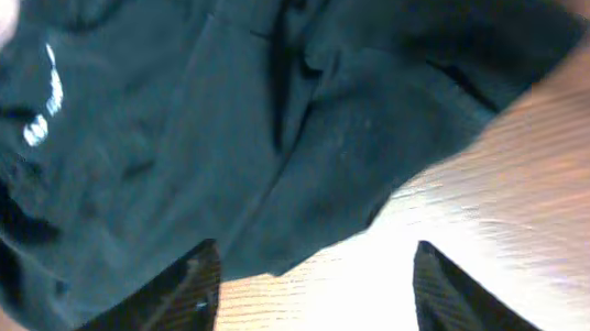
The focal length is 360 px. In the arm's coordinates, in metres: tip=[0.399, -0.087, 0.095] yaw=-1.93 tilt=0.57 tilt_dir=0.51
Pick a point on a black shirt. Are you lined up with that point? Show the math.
Black shirt: at (244, 107)
Going straight down, the gripper lands at: (405, 191)
Error right in the picture ≈ -0.096 m
Error up in the picture ≈ 0.044 m
Picture right, in the arm's axes = (cos(yaw), sin(yaw)) = (cos(-1.93), sin(-1.93)) = (-0.352, -0.936)
Picture up, in the arm's axes = (-sin(yaw), cos(yaw)) = (0.936, -0.352)
Move = error right × picture right + error up × picture up = -0.096 × (-0.352, -0.936) + 0.044 × (0.936, -0.352) = (0.075, 0.074) m
New position = tip + move = (0.399, -0.087) + (0.075, 0.074) = (0.474, -0.013) m
Length of the move = √(0.075² + 0.074²) = 0.105 m
Lined up (within 0.02 m)? 0.105 ≥ 0.02, so no
